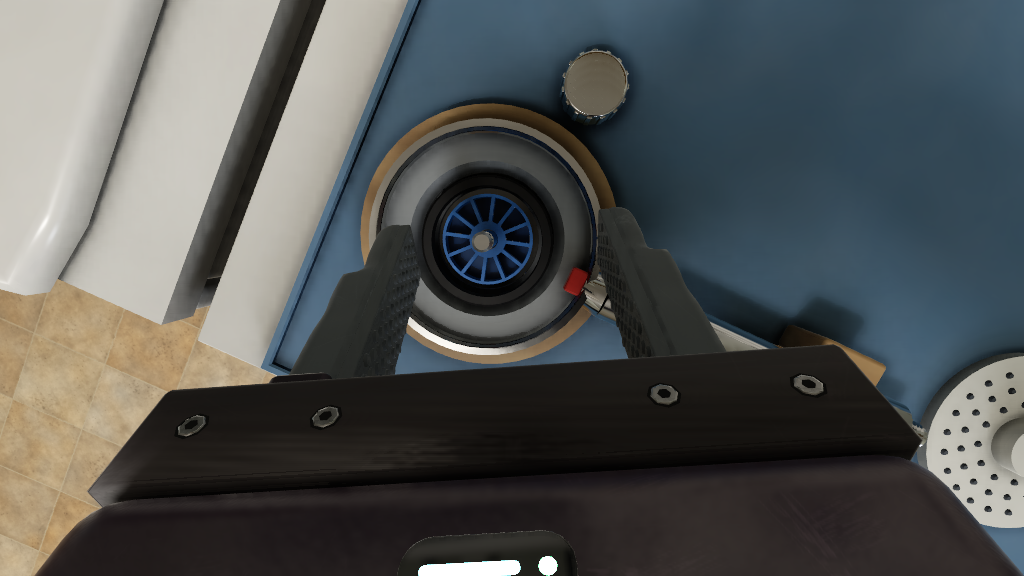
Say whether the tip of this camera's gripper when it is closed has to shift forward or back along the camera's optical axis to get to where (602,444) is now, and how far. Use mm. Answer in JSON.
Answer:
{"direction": "back", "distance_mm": 99}

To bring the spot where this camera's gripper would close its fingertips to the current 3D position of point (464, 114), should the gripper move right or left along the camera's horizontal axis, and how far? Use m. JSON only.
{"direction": "left", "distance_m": 0.019}

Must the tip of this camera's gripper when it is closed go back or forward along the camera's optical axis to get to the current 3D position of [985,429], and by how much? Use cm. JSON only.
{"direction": "forward", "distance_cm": 7.3}

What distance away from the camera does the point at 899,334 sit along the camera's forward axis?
0.237m

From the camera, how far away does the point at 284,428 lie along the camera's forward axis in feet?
0.234

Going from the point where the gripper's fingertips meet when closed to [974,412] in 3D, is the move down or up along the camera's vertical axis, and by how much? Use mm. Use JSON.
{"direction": "down", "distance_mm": 76}

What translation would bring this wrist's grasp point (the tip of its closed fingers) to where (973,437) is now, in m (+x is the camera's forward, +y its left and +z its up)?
(0.074, -0.228, -0.089)

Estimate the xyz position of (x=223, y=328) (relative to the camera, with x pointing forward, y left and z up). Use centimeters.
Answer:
(25.5, 15.3, -2.1)

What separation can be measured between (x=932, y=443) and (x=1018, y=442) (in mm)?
33

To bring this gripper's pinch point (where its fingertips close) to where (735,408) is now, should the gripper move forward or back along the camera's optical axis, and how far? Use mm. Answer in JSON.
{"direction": "back", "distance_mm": 96}

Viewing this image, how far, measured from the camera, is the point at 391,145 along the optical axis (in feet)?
0.757

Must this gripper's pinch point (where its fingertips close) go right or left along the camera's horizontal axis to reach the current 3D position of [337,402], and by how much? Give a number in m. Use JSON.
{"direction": "left", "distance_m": 0.025}

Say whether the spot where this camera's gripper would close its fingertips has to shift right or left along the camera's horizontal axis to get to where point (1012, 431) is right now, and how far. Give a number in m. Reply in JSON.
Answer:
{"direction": "right", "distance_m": 0.241}

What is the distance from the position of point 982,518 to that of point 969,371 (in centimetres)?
7.7

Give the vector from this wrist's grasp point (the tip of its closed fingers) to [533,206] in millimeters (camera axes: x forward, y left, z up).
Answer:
(46, -11, 20)

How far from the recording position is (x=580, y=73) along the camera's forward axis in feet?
0.686

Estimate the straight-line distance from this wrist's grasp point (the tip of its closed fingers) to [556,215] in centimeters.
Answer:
5.5

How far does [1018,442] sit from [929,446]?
34 mm

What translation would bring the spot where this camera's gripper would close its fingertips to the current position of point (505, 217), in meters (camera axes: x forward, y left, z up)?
(0.049, 0.001, 0.016)

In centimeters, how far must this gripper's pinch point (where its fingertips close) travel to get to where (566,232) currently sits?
5.4
